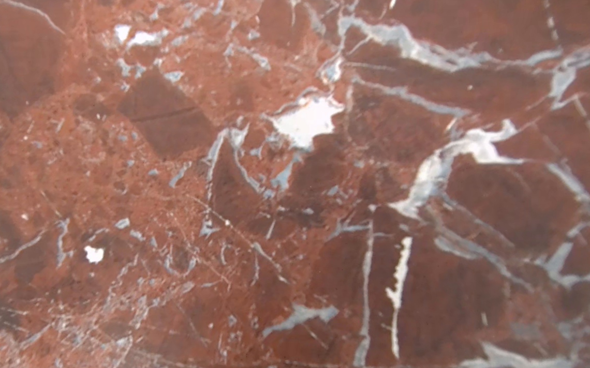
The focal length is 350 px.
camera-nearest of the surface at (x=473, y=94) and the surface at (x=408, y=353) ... surface at (x=408, y=353)
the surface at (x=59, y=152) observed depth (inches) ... 4
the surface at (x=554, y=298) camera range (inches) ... 4
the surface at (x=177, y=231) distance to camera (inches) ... 4
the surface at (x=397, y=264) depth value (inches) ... 4
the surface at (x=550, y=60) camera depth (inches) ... 5
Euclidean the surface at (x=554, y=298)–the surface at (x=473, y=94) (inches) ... 2
